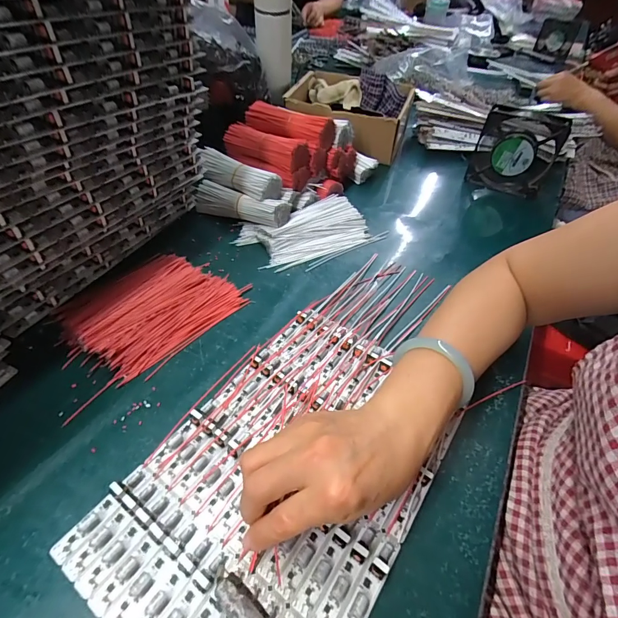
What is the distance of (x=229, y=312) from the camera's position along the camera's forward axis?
407 millimetres

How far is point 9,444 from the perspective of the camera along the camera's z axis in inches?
11.50

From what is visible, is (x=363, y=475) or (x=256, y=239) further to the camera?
(x=256, y=239)

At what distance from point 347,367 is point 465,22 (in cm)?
158.7

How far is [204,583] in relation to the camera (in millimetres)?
230

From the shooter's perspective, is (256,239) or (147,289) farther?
(256,239)

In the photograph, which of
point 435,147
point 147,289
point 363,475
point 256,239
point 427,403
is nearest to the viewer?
point 363,475

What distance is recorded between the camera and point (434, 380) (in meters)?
0.28

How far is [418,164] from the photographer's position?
2.221 feet

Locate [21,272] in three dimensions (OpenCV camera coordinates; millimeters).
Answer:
(-261, -33, 327)

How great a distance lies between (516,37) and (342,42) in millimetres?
1000

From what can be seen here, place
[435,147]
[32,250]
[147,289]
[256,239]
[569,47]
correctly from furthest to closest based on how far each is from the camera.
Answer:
[569,47] > [435,147] > [256,239] > [147,289] > [32,250]

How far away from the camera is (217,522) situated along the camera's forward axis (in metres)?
0.27

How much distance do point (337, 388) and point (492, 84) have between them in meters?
1.14

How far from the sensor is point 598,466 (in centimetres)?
22.6

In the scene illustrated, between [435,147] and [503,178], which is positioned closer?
[503,178]

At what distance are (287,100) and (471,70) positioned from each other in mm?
759

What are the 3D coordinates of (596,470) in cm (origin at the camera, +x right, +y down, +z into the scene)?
(18.2, 10.2, 22.8)

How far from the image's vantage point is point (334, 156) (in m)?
0.55

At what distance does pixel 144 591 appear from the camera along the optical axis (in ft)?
0.77

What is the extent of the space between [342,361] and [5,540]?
29.0cm

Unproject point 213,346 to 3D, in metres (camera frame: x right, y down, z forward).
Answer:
(-0.100, 0.039, 0.378)

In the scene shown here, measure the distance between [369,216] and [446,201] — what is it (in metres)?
0.17
